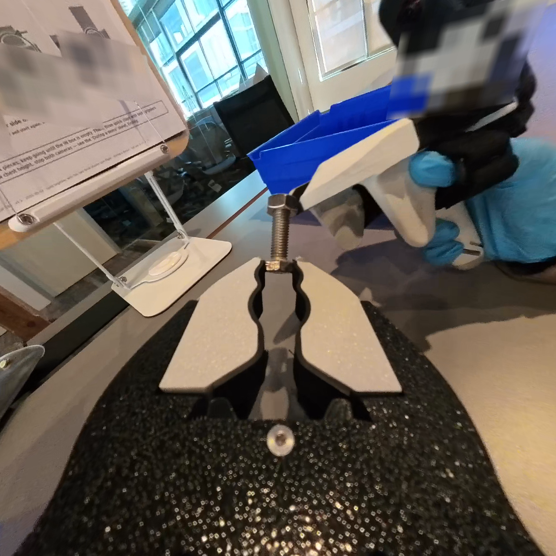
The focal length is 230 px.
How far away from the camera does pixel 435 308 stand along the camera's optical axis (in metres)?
0.178

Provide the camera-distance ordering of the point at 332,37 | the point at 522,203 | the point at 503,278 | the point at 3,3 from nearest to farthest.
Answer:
1. the point at 522,203
2. the point at 503,278
3. the point at 3,3
4. the point at 332,37

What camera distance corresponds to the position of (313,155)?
30.3cm

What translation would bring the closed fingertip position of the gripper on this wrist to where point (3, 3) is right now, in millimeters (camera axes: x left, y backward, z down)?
(284, -97, -275)

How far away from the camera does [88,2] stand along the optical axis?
0.288 meters

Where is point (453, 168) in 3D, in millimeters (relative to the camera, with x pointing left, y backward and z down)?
(-85, -113, -53)

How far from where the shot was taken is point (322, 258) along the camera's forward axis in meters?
0.276

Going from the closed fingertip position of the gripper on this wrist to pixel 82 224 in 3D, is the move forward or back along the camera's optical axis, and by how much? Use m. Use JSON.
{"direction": "forward", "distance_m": 2.879}

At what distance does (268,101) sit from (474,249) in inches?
69.72

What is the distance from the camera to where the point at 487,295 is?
0.171 metres

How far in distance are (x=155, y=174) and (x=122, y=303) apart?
11.301 ft

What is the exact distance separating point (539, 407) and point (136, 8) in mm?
6686

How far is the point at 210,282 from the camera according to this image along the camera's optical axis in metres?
0.327

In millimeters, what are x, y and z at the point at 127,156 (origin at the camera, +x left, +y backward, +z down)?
(212, -329, -171)

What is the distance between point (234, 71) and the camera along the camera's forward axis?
169.21 inches

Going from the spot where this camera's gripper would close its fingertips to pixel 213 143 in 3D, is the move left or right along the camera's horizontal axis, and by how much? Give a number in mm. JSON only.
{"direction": "left", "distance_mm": 942}

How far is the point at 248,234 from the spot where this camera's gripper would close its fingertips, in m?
0.268

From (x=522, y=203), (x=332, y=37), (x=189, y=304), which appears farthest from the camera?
(x=332, y=37)

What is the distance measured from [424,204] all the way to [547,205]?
0.240 ft

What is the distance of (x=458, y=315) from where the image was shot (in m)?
0.168

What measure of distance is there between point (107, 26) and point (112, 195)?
12.318 ft

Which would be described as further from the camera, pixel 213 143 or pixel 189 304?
pixel 213 143

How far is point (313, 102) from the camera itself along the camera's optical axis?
384.1cm

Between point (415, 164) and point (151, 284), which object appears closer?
point (415, 164)

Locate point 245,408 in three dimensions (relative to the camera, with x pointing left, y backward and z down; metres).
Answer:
(0.024, -0.173, 0.097)

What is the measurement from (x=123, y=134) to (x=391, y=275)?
390 mm

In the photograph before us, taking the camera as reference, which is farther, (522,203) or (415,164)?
(522,203)
